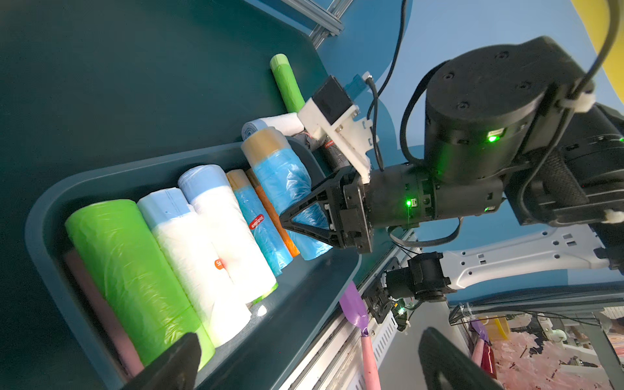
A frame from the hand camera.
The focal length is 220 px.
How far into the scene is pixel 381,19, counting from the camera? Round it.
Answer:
63 cm.
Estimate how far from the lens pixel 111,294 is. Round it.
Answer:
16 cm.
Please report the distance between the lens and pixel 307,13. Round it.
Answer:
63 cm.
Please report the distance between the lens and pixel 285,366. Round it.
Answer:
23 cm.
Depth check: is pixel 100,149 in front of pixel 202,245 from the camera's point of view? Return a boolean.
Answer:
False
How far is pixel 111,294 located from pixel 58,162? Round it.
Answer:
16 cm.
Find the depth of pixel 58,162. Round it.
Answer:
22 cm.
